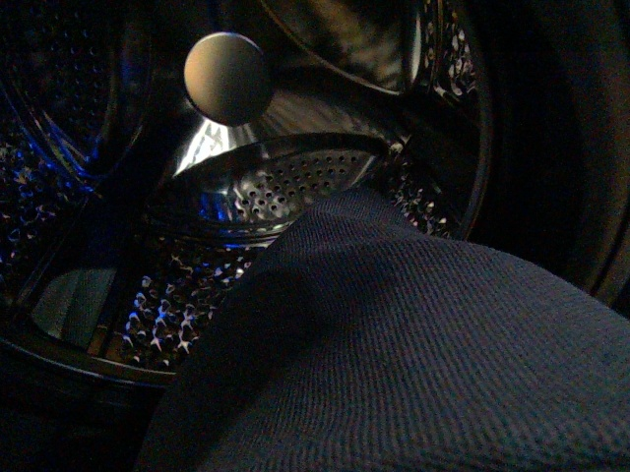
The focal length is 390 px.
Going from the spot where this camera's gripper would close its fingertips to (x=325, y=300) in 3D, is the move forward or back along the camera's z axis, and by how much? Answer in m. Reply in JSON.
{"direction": "back", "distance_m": 0.023}

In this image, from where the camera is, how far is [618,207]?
0.540ft

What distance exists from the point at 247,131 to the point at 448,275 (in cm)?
50.9

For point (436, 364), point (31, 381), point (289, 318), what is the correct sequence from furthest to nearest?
point (31, 381) → point (289, 318) → point (436, 364)

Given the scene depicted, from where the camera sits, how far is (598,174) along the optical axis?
0.170 metres

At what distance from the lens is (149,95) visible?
48.8cm

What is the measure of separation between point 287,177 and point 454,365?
0.542 m

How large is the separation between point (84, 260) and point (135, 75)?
227 millimetres

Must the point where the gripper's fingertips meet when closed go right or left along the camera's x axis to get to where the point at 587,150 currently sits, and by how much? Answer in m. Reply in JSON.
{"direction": "right", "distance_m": 0.109}

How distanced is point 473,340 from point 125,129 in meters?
0.538

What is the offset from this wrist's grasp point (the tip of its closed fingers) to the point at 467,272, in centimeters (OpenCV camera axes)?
(1.8, -1.3, -3.0)

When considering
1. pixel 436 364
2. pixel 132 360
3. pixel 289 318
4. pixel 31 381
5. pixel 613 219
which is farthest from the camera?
pixel 132 360

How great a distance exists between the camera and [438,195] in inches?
18.32

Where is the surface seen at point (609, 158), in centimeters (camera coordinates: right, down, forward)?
(12.2, -3.4, 16.1)

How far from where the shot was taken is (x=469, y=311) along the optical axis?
66 millimetres

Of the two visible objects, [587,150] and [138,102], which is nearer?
[587,150]

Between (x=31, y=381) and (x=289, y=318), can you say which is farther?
(x=31, y=381)

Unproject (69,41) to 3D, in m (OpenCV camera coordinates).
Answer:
(-0.279, -0.227, 0.441)

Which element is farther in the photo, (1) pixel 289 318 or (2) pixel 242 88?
(2) pixel 242 88

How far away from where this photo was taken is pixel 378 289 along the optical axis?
0.074m

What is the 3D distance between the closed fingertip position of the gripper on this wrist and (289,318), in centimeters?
2.6

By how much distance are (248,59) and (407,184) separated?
25.3 cm

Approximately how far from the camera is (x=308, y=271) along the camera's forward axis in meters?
0.085

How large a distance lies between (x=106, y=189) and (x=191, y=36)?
0.743 ft

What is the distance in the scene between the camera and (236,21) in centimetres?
45.2

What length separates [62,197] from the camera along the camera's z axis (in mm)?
476

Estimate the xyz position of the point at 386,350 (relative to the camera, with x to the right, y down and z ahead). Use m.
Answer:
(0.012, 0.018, 0.065)
